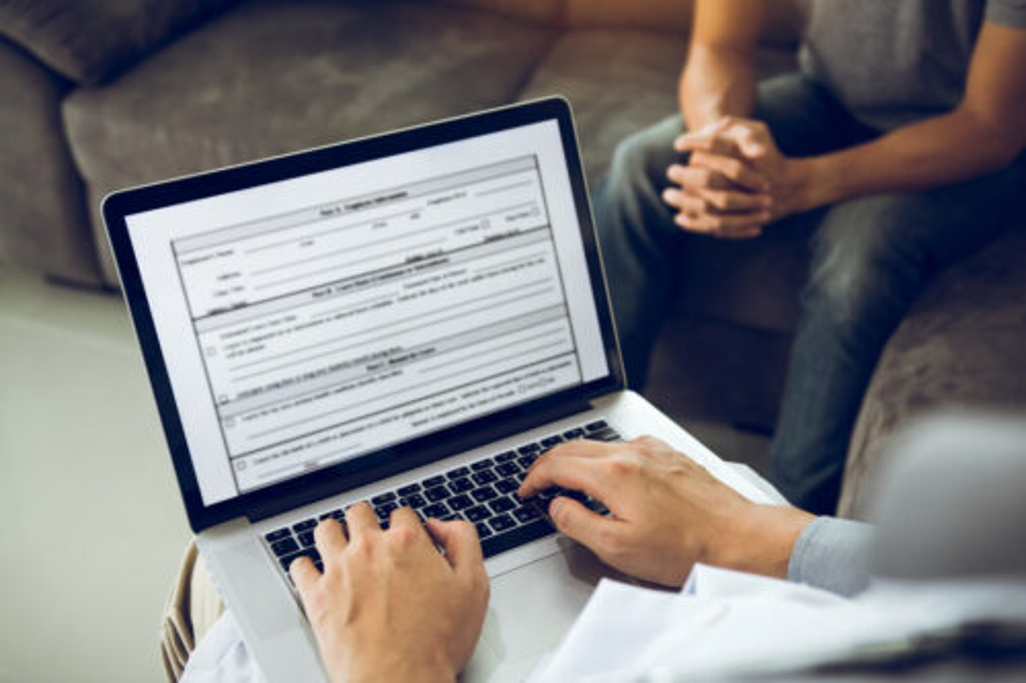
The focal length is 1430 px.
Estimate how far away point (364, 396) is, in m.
1.015
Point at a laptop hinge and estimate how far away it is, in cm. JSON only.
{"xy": [415, 458], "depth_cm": 103.4}
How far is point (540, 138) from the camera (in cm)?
103.8
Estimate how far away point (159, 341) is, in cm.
95.1
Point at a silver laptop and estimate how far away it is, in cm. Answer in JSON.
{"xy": [380, 357], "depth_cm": 101.5}
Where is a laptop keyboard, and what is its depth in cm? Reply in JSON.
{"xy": [462, 499], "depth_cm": 100.5}
